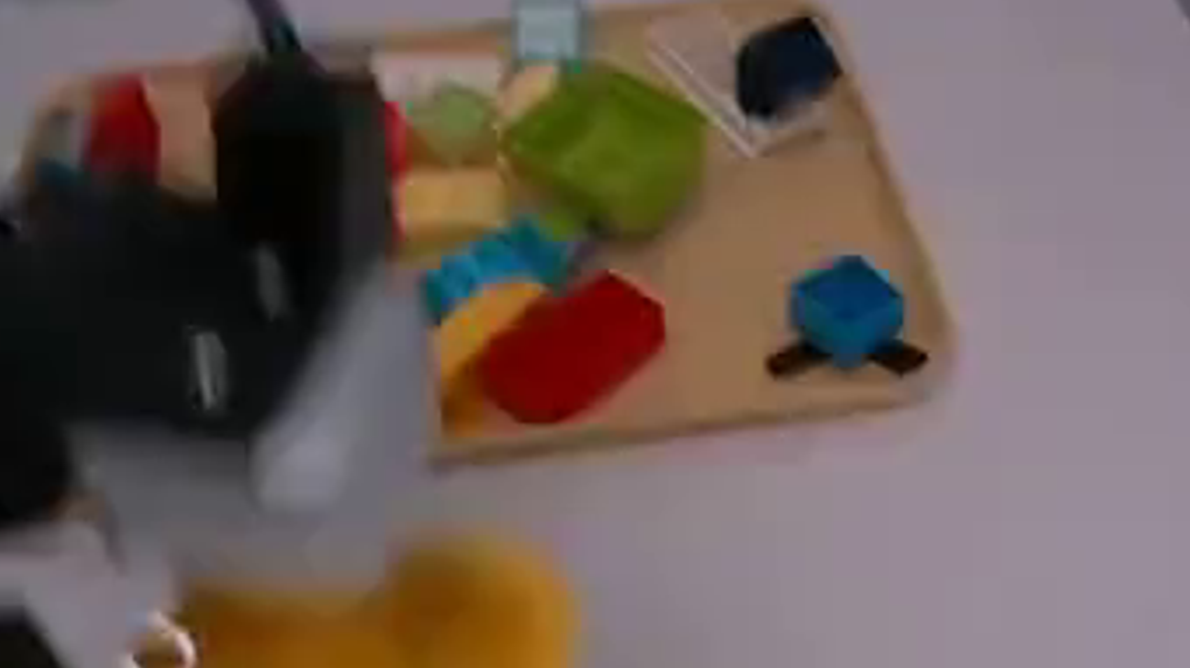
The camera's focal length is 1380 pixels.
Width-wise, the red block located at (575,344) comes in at 4.3 centimeters.
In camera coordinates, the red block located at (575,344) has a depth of 50.5 centimeters.
